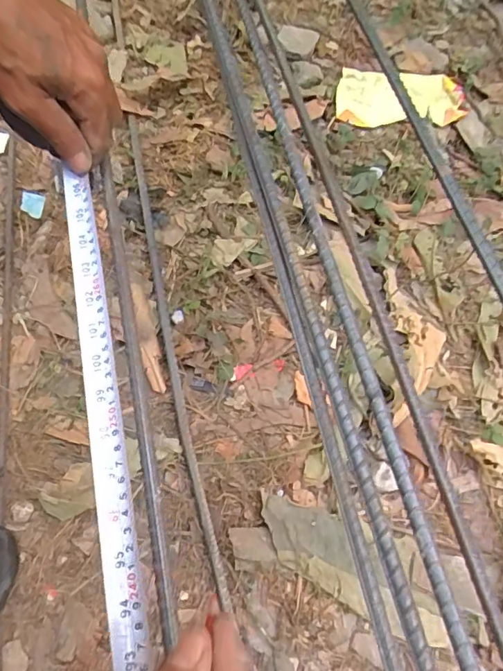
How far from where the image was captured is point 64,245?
0.576m

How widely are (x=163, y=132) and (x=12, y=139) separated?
19.4 centimetres

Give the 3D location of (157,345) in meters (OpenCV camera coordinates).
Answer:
(-0.104, 0.011, 0.530)

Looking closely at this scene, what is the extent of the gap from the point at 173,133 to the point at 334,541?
1.765 feet

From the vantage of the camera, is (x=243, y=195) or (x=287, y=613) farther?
(x=243, y=195)

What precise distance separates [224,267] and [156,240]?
0.315 feet

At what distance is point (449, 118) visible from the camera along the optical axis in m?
0.643

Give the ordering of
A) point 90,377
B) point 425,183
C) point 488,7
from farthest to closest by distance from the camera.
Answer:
point 488,7 → point 425,183 → point 90,377

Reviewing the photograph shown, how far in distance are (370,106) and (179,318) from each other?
1.343ft

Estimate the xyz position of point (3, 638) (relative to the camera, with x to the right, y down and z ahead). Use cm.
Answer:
(-21.8, 26.5, 41.9)

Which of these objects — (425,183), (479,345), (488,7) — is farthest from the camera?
(488,7)

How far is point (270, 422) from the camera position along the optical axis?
19.57 inches

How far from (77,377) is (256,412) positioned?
0.196 metres

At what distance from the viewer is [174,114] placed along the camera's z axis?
2.161 feet

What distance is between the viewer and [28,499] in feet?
1.534

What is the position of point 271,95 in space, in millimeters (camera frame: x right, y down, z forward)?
(17, -207, 411)

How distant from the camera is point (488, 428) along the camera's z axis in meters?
0.501

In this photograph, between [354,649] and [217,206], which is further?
[217,206]

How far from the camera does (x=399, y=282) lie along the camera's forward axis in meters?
0.573

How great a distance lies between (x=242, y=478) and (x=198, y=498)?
4.7cm

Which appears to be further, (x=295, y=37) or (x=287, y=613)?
(x=295, y=37)

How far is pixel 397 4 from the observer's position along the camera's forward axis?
0.719 metres

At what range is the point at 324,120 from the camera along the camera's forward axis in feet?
2.130
